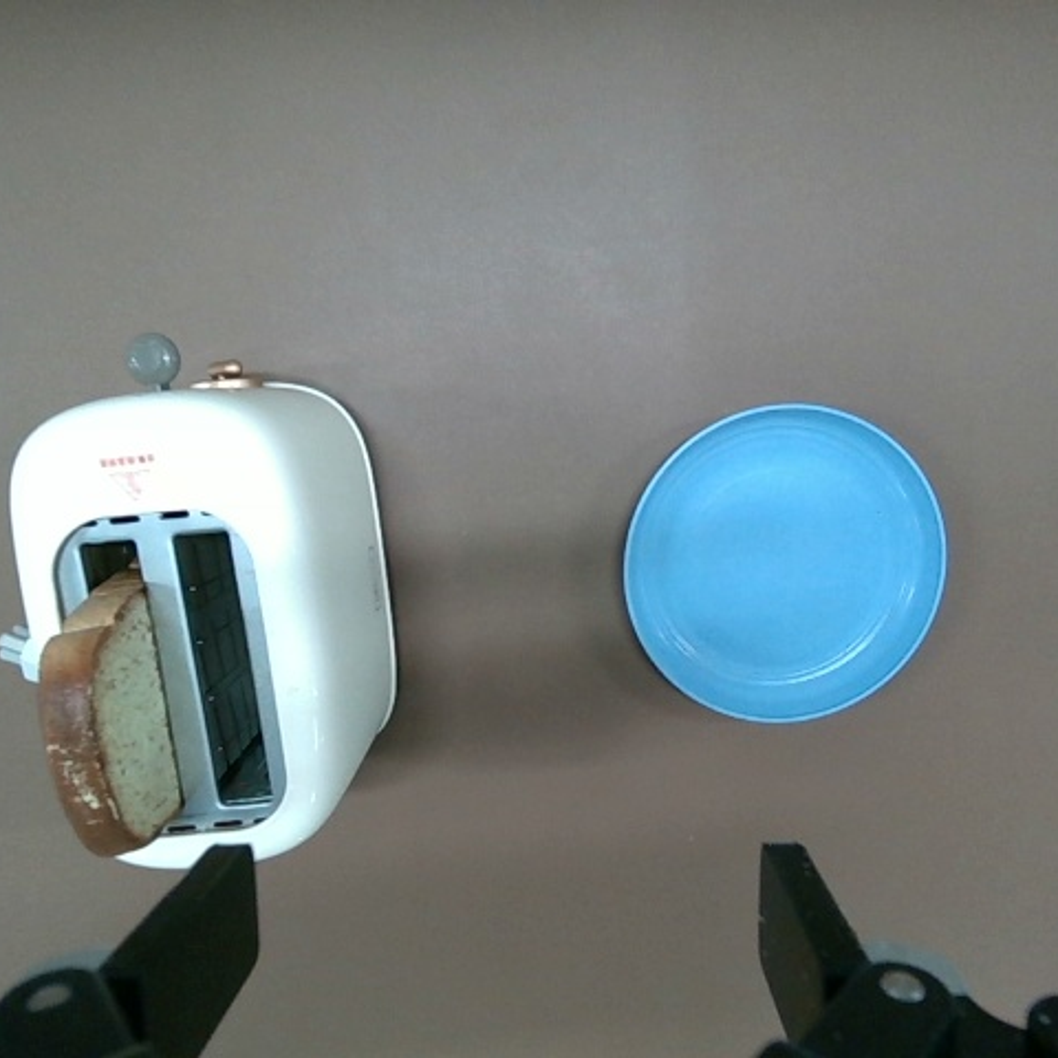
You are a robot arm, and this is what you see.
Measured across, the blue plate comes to 0.198 metres.
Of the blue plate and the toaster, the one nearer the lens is the toaster.
